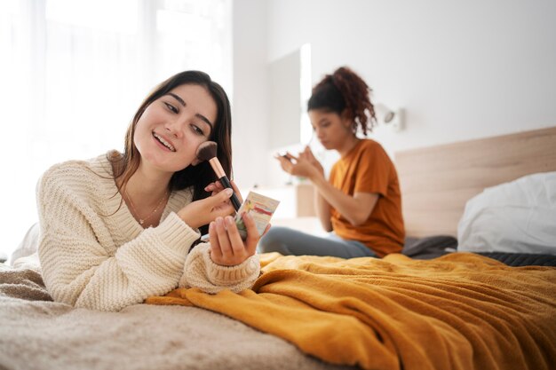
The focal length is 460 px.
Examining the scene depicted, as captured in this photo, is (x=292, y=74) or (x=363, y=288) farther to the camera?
(x=292, y=74)

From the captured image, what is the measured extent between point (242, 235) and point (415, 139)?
1772 millimetres

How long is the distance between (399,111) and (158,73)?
1839 millimetres

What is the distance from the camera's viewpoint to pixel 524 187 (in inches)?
60.9

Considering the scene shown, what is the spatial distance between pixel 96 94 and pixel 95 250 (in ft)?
8.21

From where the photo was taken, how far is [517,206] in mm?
1525

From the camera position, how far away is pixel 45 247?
859 mm

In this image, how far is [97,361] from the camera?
1.63ft

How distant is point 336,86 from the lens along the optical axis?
76.0 inches

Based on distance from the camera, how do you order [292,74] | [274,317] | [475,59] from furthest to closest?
[292,74] → [475,59] → [274,317]

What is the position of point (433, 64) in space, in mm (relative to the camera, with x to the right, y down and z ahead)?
(768, -595, 2275)

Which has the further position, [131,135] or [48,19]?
[48,19]

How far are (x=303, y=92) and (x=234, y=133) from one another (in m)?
0.67

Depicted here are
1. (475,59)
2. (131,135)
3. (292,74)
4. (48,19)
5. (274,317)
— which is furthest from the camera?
(292,74)

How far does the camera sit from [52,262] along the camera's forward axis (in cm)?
85

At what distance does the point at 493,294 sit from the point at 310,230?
2.25 m

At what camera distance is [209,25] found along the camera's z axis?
3598mm

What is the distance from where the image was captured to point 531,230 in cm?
145

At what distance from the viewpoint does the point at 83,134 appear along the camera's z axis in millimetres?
3062

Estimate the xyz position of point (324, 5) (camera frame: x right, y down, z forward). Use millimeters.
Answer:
(316, -1217, 3135)

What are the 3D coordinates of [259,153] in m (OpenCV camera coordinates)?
(-0.15, -0.26, 3.76)

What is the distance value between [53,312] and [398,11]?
7.68 feet

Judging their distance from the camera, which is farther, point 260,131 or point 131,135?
point 260,131
